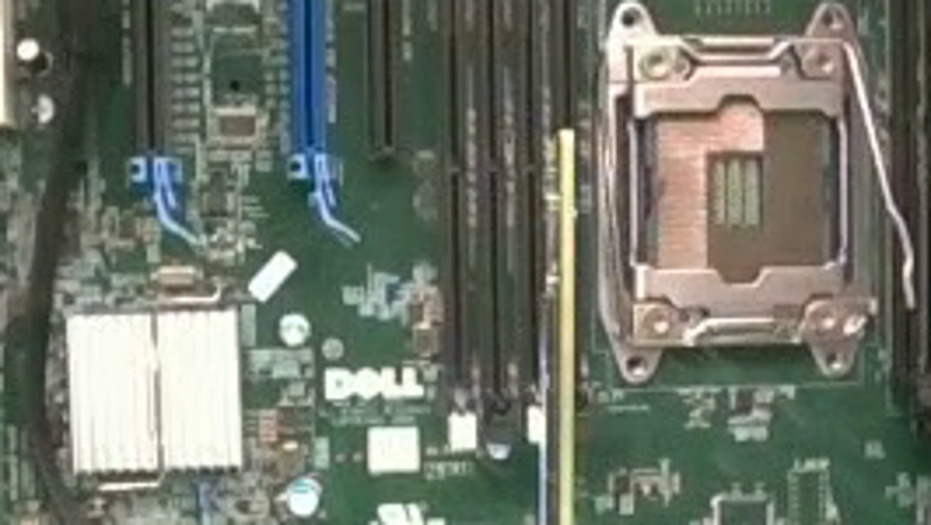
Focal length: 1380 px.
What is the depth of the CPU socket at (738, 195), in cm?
37.6
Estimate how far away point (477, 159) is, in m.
0.371
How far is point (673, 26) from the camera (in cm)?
37.7
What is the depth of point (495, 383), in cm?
37.0
